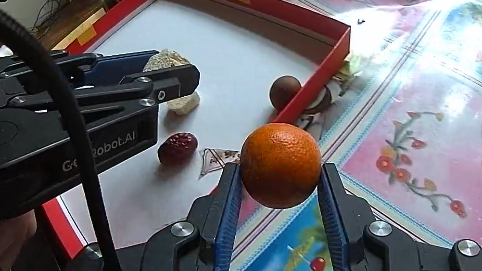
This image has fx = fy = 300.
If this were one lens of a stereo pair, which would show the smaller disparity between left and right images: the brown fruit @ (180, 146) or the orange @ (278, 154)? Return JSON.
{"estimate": "the brown fruit"}
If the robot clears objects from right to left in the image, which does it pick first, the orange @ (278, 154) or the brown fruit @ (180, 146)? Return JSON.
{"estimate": "the orange"}
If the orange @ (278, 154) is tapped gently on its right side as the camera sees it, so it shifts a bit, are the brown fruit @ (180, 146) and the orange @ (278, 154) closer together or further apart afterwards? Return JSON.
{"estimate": "closer together"}
